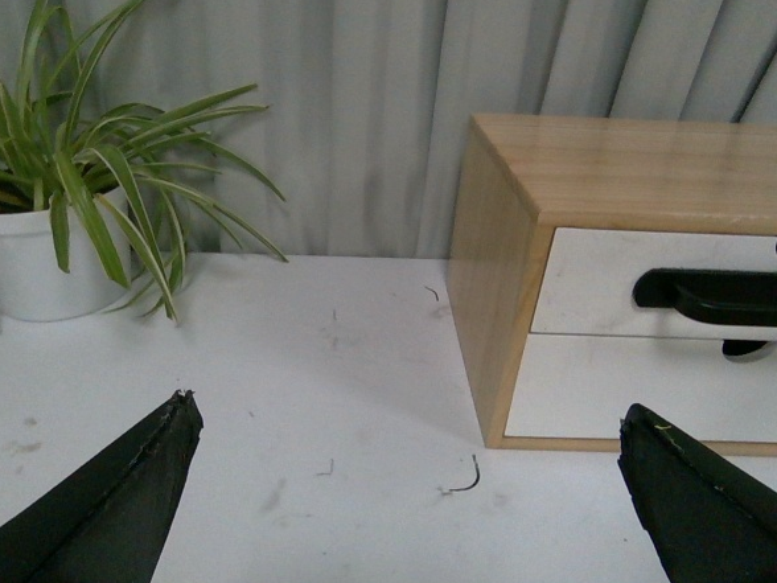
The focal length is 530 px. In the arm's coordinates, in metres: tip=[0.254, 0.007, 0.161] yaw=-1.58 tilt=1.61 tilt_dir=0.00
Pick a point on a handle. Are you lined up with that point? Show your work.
Handle: at (714, 296)
Where the gripper would land if lowered straight down: below the picture
Gap right in the picture ≈ 0.220 m
Gap up in the picture ≈ 0.208 m
Picture right, in the arm's axes = (cos(yaw), sin(yaw)) = (cos(-1.58), sin(-1.58)) = (-0.009, -1.000)
Picture up, in the arm's axes = (-sin(yaw), cos(yaw)) = (1.000, -0.009)
Move = gap right · picture right + gap up · picture up = 0.220 · (-0.009, -1.000) + 0.208 · (1.000, -0.009) = (0.206, -0.222) m
Goal = tip + move = (0.254, 0.007) + (0.206, -0.222) = (0.460, -0.215) m
Distance to move = √(0.206² + (-0.222)²) = 0.303 m
Lined up (within 0.02 m)? 0.303 ≥ 0.02, so no
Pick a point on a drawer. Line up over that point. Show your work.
Drawer: at (593, 270)
Where the gripper would land if lowered straight down: below the picture
Gap right in the picture ≈ 0.148 m
Gap up in the picture ≈ 0.225 m
Picture right, in the arm's axes = (cos(yaw), sin(yaw)) = (cos(-1.58), sin(-1.58)) = (-0.009, -1.000)
Picture up, in the arm's axes = (-sin(yaw), cos(yaw)) = (1.000, -0.009)
Move = gap right · picture right + gap up · picture up = 0.148 · (-0.009, -1.000) + 0.225 · (1.000, -0.009) = (0.224, -0.150) m
Goal = tip + move = (0.254, 0.007) + (0.224, -0.150) = (0.478, -0.143) m
Distance to move = √(0.224² + (-0.150)²) = 0.270 m
Lined up before the move (within 0.02 m)? 0.270 ≥ 0.02, so no
